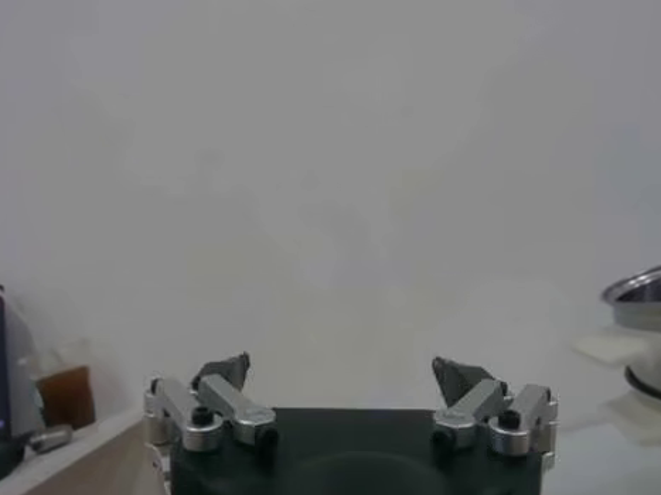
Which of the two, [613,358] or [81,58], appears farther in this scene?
[81,58]

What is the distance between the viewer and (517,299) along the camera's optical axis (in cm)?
69.8

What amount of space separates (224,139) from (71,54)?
31.0cm

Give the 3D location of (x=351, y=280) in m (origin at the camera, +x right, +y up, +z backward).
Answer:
(0.033, -0.052, -0.725)

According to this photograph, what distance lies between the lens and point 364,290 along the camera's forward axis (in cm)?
72.2

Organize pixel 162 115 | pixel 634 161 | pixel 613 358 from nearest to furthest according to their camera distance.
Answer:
pixel 613 358
pixel 634 161
pixel 162 115

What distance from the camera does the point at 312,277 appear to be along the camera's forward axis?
731 mm

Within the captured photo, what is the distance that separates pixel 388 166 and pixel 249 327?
334mm

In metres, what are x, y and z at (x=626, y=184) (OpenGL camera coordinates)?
(0.436, 0.093, -0.688)

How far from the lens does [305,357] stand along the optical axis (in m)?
0.73

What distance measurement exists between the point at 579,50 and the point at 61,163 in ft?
2.79

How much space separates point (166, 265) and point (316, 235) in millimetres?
251

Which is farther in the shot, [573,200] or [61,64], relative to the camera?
[61,64]

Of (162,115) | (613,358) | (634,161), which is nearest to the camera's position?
(613,358)

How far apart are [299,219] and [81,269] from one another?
378 millimetres

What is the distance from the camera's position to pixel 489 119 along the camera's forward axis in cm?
71.3

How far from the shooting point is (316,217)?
2.409ft

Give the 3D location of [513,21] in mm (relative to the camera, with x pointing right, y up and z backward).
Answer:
(280, 346, -716)

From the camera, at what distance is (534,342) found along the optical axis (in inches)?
27.26

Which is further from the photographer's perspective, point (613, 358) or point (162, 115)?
point (162, 115)

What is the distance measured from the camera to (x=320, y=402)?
72.1cm

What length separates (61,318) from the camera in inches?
30.33

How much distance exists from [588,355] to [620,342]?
2.7cm
